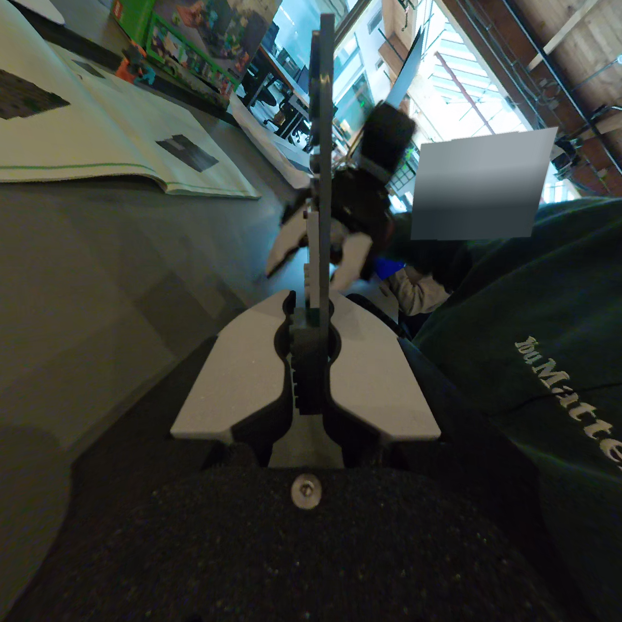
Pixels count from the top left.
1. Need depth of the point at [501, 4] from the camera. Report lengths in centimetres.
342.6 cm
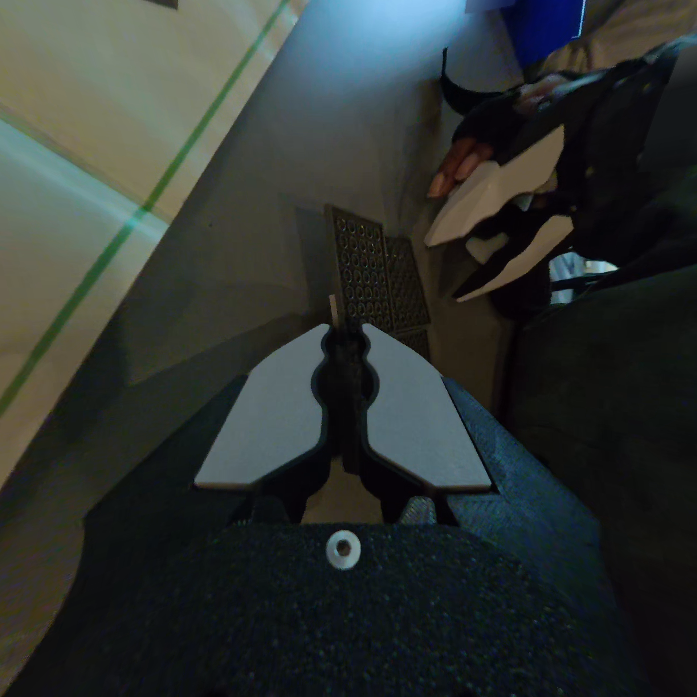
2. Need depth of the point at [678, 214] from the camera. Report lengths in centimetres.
28.8 cm
